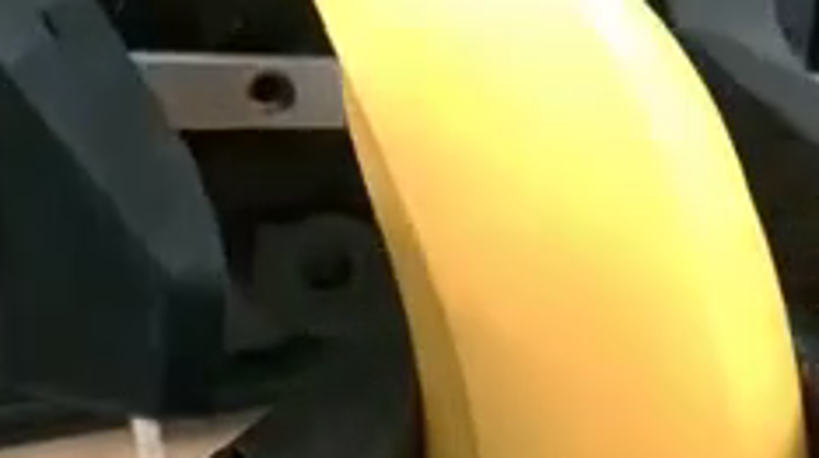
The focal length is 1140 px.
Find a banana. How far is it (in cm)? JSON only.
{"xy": [568, 330], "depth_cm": 8.2}
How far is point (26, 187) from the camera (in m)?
0.106
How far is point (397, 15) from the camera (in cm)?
8.9
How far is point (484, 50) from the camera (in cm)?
8.7
